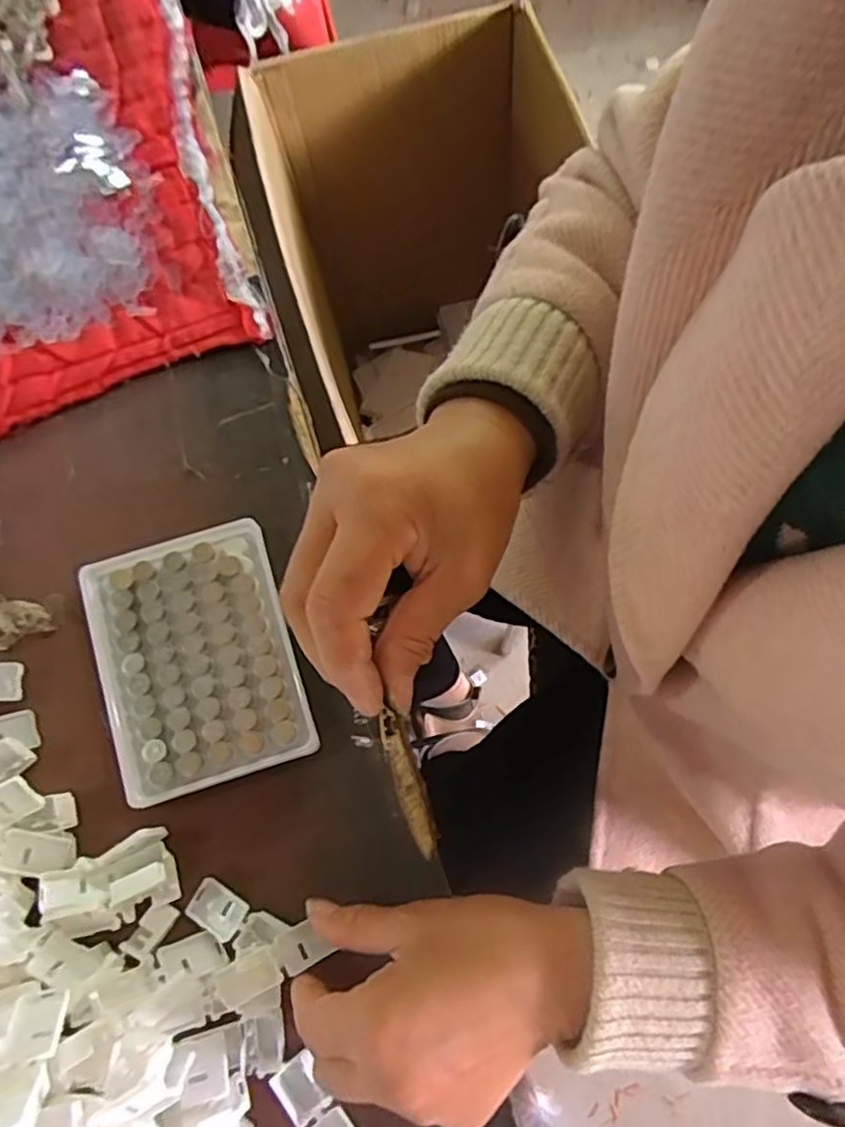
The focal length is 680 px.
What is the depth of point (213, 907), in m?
0.32
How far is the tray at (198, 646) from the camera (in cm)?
34.5
